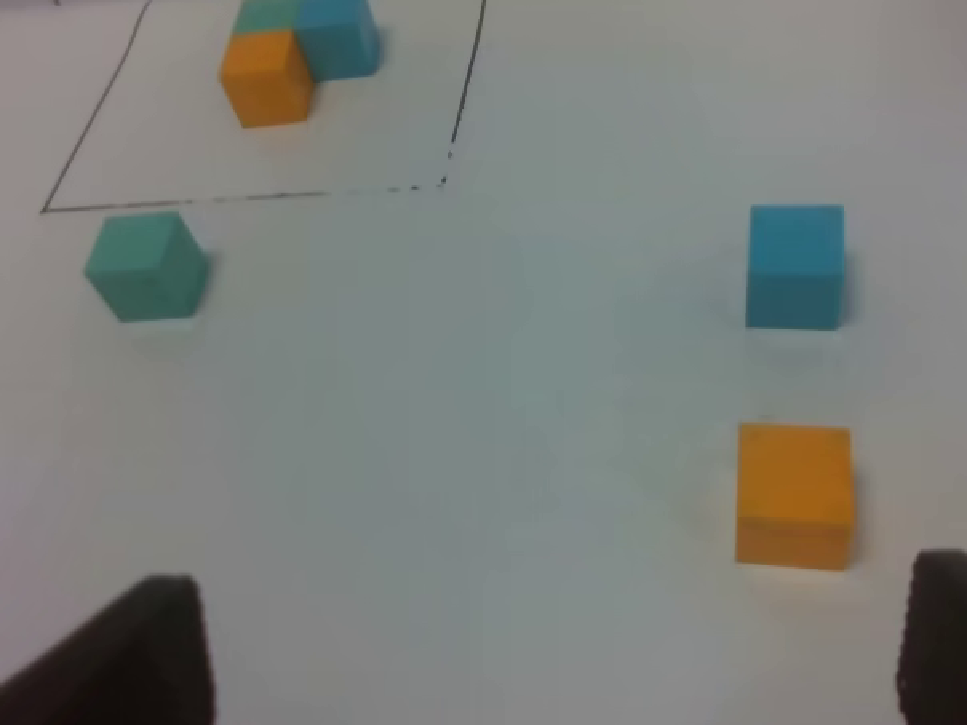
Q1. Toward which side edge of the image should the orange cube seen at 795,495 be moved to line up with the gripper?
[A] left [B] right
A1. A

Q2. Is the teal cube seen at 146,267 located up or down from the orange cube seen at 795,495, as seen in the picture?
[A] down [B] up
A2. B

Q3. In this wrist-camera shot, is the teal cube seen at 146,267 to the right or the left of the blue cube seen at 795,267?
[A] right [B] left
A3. B

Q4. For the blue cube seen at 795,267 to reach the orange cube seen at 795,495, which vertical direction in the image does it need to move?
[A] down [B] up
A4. A

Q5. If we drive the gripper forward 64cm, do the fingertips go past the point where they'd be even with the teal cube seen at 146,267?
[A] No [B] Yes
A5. B

